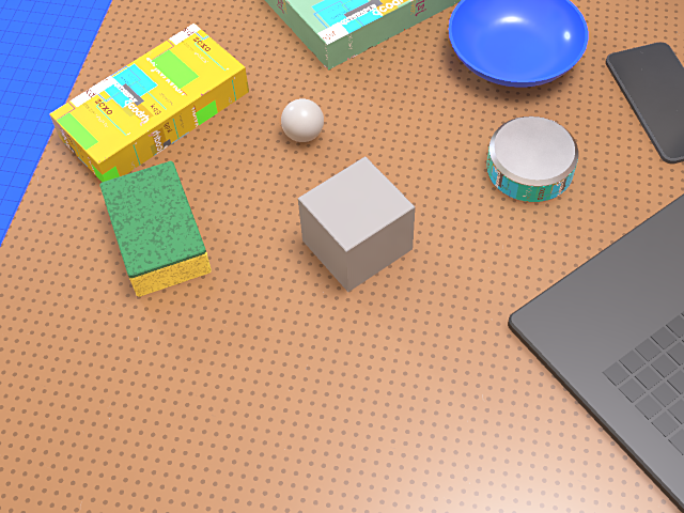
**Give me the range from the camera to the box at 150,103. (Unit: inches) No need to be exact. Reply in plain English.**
I'd say 38 inches.

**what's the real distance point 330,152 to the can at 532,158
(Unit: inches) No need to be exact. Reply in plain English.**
Just about 8 inches.

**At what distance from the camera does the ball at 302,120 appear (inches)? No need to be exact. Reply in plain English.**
I'd say 38 inches.

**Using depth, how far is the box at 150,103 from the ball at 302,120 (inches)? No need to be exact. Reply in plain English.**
Roughly 6 inches.

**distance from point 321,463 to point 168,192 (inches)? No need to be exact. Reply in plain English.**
Best guess: 11 inches.

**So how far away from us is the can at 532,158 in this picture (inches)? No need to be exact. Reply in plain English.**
Approximately 37 inches.

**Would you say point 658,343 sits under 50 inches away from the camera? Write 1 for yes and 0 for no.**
1

